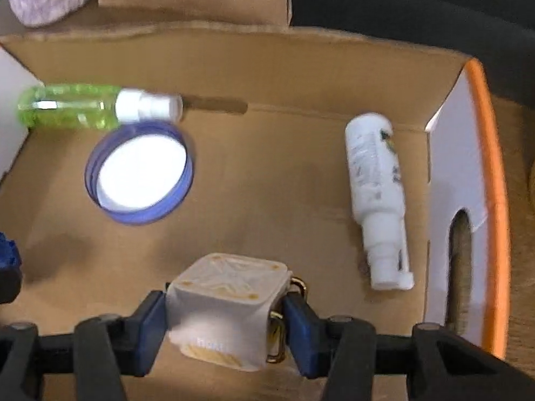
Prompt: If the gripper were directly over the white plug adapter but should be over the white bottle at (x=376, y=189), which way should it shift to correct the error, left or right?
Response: right

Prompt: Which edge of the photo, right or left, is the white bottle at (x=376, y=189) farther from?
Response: left

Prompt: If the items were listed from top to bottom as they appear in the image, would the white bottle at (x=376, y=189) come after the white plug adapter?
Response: no

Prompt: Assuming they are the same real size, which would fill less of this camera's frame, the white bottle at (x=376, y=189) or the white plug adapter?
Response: the white bottle

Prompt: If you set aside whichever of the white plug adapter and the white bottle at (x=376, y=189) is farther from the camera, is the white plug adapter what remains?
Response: yes

